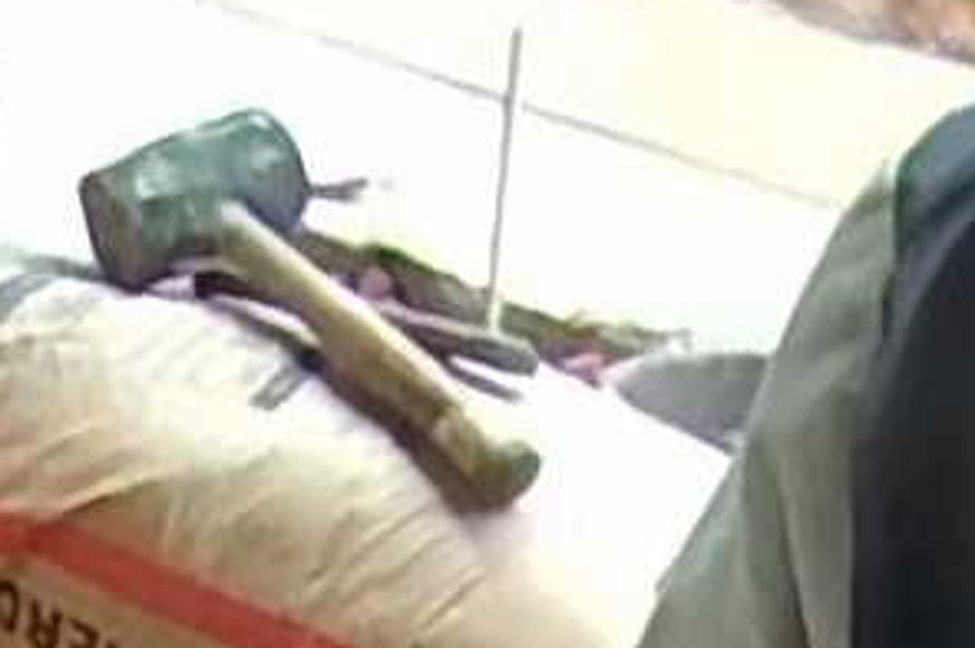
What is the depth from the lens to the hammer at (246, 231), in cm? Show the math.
Opposite edges: (181, 128), (481, 510)
Physical size across the line of sight ≈ 22.7 cm
Apparent size = √((481 − 181)² + (510 − 128)²) = 486 px
Focal length ≈ 2170 px
Distance from the camera = focal length × physical size ÷ apparent size = 2170 × 22.7 ÷ 486 = 101.4 cm
